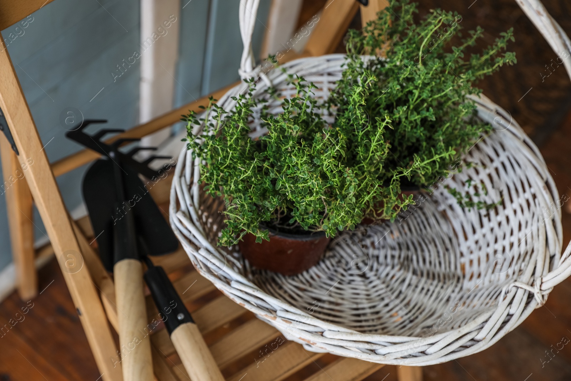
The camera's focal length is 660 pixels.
the black trowel blade depth from viewpoint (cm): 81
far object the spot at pixel [460, 261] vs the spot at pixel [272, 309]: spot at pixel [460, 261]
lens-to-terracotta flower pot at [285, 251] distance (cm): 74
the spot at pixel [356, 317] camera depth (cm): 77
range to the spot at pixel [441, 146] (cm): 73
